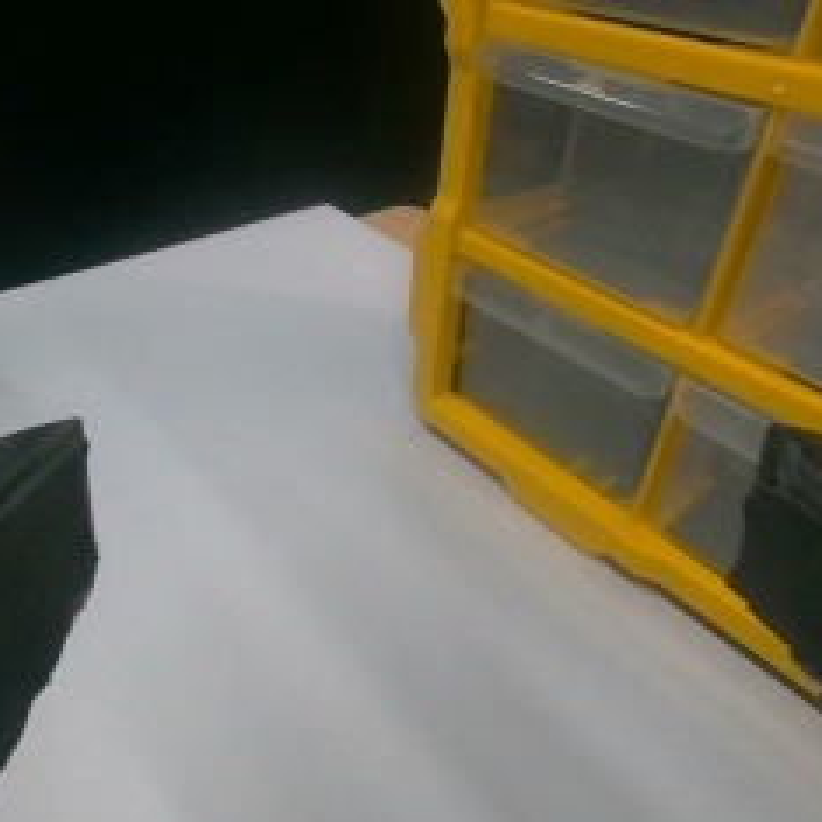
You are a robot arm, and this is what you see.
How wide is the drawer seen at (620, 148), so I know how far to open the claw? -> 7.8 centimetres.
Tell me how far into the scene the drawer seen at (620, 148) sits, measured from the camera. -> 28.2 centimetres.
